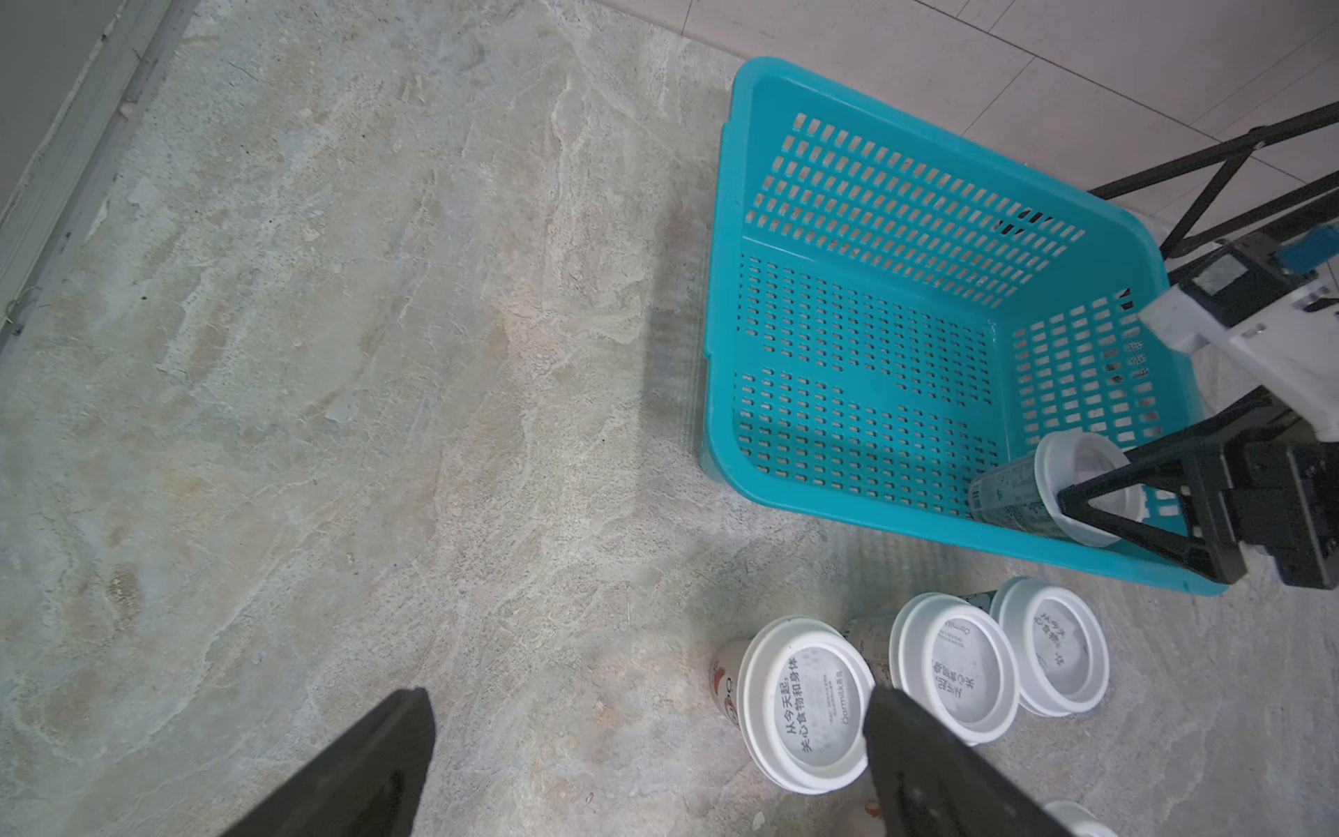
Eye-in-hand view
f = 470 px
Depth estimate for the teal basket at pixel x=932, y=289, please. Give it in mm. The camera is 403 mm from the teal basket at pixel x=932, y=289.
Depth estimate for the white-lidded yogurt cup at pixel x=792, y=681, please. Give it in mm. The camera is 226 mm from the white-lidded yogurt cup at pixel x=792, y=681.
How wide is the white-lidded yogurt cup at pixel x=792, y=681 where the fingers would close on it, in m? About 0.069 m across.
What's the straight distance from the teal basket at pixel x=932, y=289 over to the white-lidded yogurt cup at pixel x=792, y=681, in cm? About 33.8 cm, straight-line.
